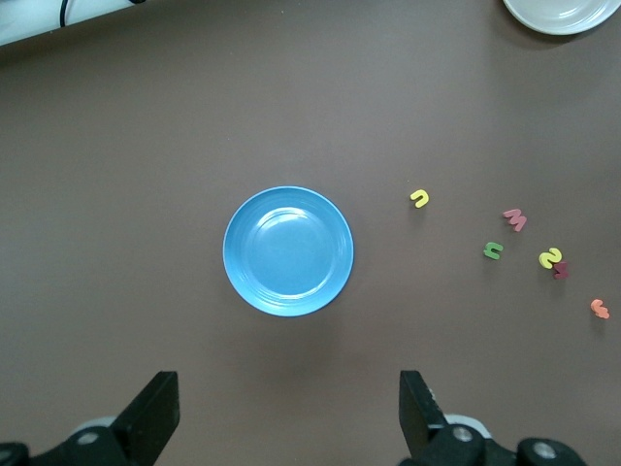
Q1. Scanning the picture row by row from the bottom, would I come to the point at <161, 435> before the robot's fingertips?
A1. Yes.

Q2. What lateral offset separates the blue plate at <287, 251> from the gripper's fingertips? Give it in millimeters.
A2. I'd say 31 mm to the left.

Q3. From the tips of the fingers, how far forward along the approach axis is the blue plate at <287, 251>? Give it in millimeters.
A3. 423 mm more.

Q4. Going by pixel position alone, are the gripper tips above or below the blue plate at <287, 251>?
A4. The gripper tips appear below the blue plate at <287, 251> in the image.

